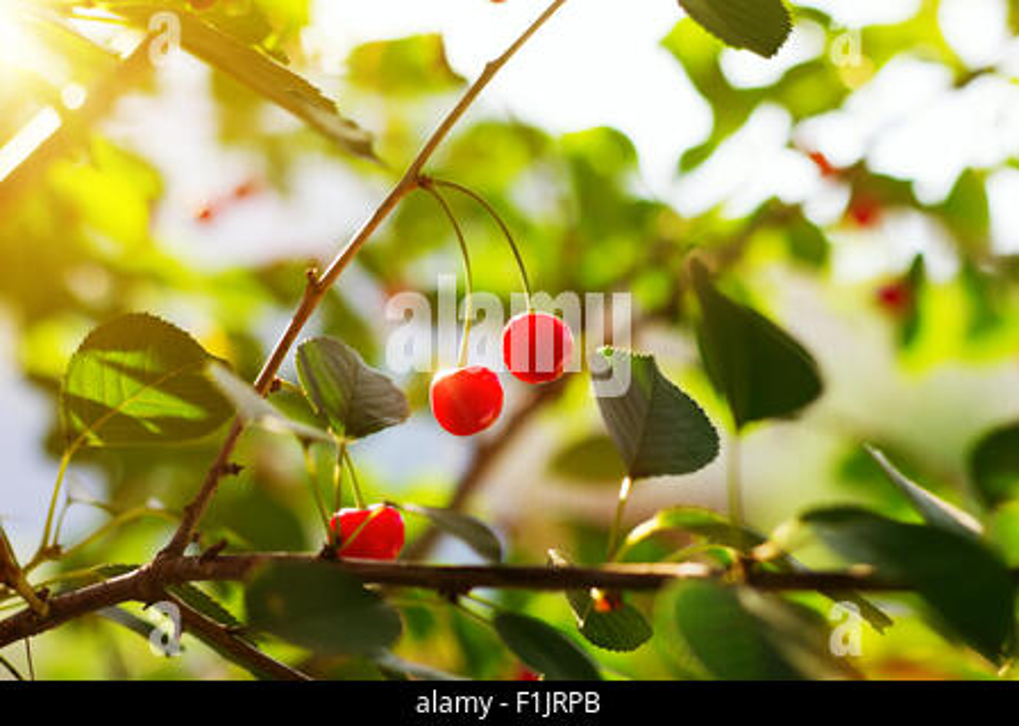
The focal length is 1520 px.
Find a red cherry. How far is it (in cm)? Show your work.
Location: (368, 532)
Edge pixels: (330, 527), (402, 534)
Size in pixels = √((402 - 330)² + (534 - 527)²) = 72 px
True size ≈ 1.8 cm
Depth = focal length × true size / size in pixels = 1520 × 1.8 / 72 = 38.0 cm
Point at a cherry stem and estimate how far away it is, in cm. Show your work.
Location: (466, 268)
Edge pixels: (427, 178), (466, 364)
Size in pixels = √((466 - 427)² + (364 - 178)²) = 190 px
True size ≈ 5.5 cm
Depth = focal length × true size / size in pixels = 1520 × 5.5 / 190 = 44.0 cm
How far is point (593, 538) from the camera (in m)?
0.661
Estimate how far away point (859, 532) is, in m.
0.303
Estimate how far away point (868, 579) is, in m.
0.305
